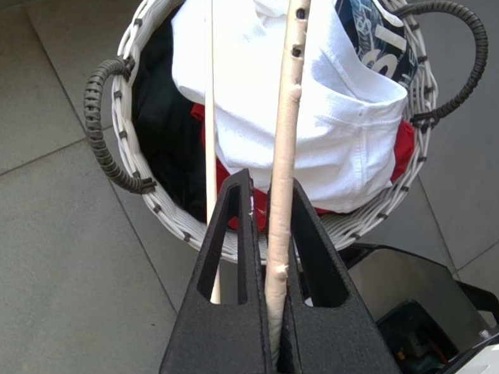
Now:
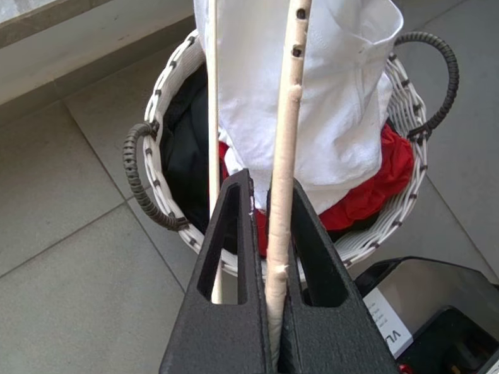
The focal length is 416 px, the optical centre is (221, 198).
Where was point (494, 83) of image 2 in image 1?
[497, 68]
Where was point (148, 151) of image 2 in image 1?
[117, 94]
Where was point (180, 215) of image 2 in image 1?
[146, 175]
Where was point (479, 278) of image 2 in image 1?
[444, 274]
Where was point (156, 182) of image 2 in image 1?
[122, 133]
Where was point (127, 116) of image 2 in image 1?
[99, 39]
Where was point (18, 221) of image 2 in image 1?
out of view
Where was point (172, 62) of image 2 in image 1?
out of view
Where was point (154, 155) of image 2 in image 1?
[124, 100]
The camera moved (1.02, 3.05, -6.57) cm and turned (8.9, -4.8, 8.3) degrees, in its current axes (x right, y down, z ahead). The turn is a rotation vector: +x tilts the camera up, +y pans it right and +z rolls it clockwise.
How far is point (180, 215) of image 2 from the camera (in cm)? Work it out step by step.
In image 1: (146, 175)
Lens distortion: small
Without the rotation = (146, 175) rotated by (-8.9, 4.8, -8.3) degrees = (183, 248)
Shift in y = 248 − 215 = 33 px
Pixels from centre = 248 − 198 = 50 px
Depth = (focal length × move down − pixels from centre × move ahead) ÷ shift = (416 × 3.05 − 50 × (-6.57)) ÷ 33 = (1268.8 − (-328.5)) ÷ 33 = 1597.3 ÷ 33 = 48.4 cm
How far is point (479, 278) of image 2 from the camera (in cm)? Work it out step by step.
In image 1: (444, 274)
Lens distortion: small
Without the rotation = (444, 274) rotated by (-8.9, 4.8, -8.3) degrees = (515, 310)
Shift in x = 515 − 479 = 36 px
Pixels from centre = 515 − 221 = 294 px
Depth = (focal length × move right − pixels from centre × move ahead) ÷ shift = (416 × 1.02 − 294 × (-6.57)) ÷ 36 = (424.32 − (-1931.58)) ÷ 36 = 2355.9 ÷ 36 = 65.4 cm
